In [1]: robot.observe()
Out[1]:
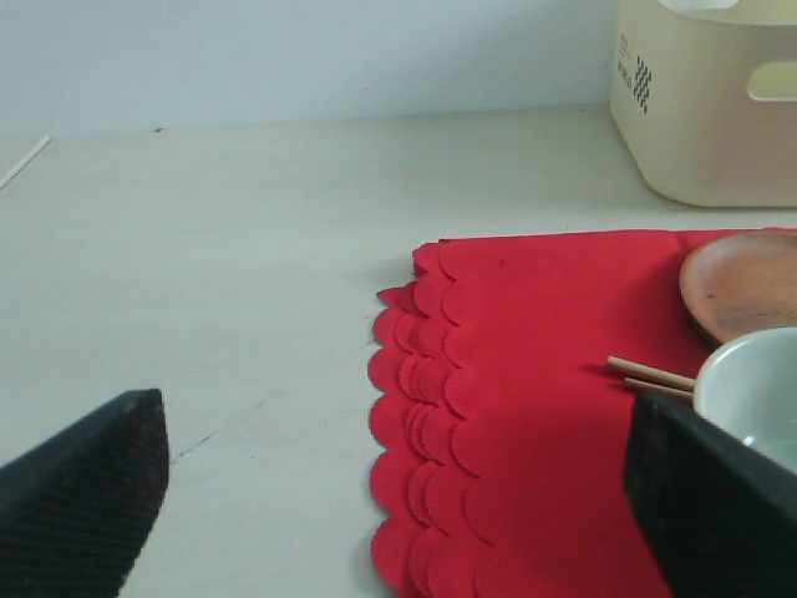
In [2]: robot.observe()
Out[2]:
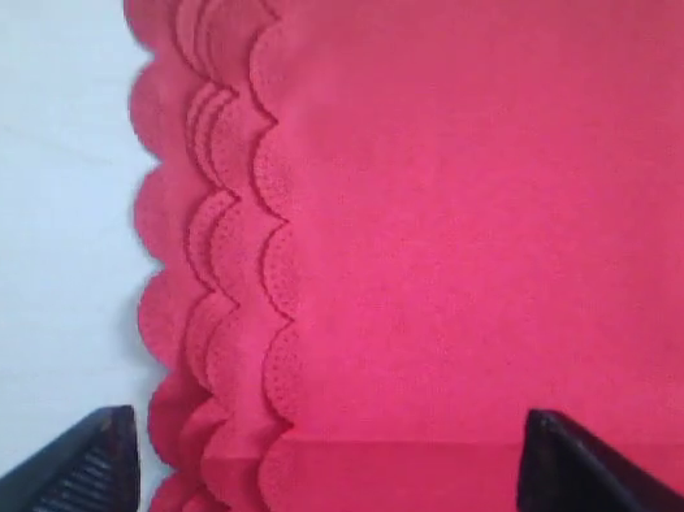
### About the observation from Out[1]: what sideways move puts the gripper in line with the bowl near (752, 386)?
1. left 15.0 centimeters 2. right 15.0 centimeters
2

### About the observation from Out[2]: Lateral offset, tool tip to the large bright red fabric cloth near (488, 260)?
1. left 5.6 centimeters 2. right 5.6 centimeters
2

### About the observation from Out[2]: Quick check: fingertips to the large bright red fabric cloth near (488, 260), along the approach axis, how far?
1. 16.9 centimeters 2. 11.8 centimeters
2

